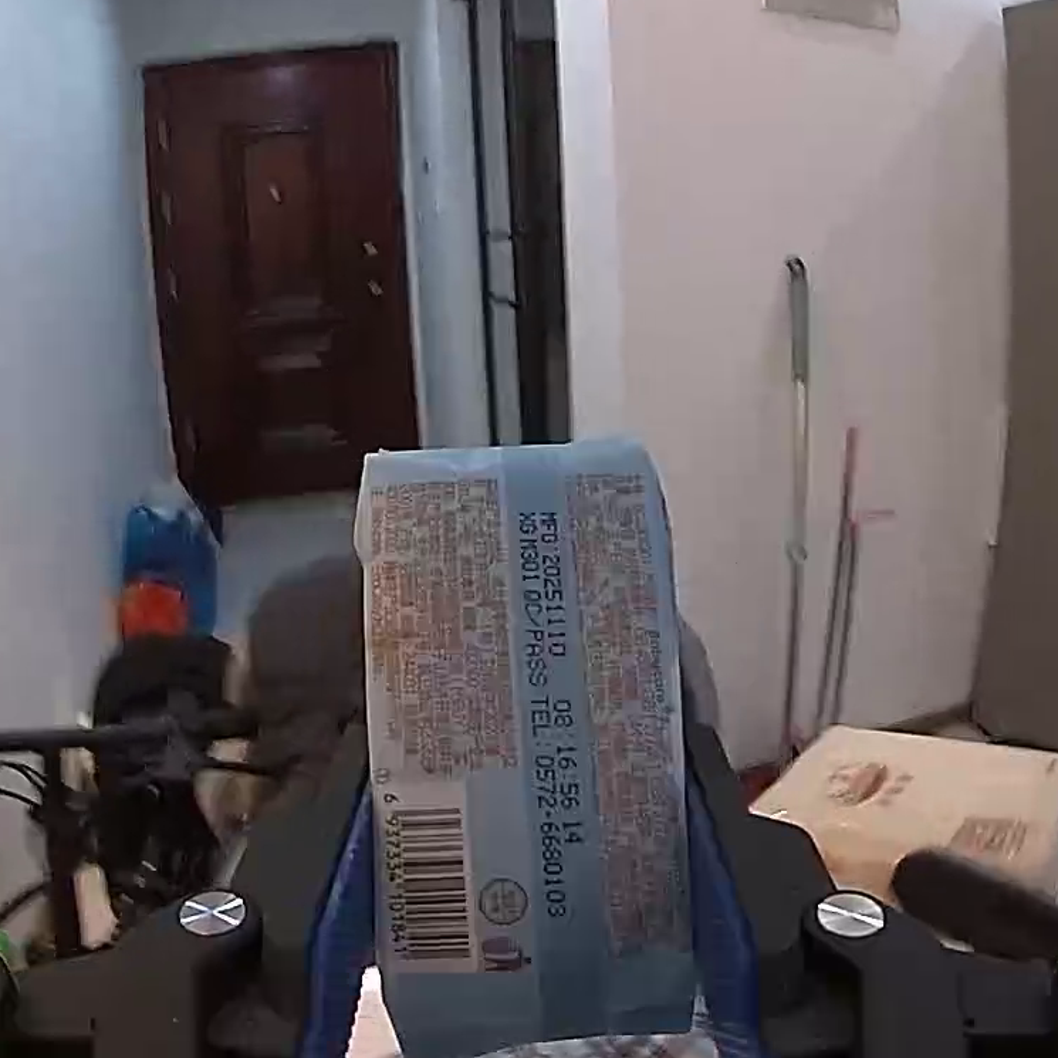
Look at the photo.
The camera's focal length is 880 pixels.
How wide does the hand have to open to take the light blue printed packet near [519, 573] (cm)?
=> 4 centimetres
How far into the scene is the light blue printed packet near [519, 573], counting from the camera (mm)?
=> 112 millimetres
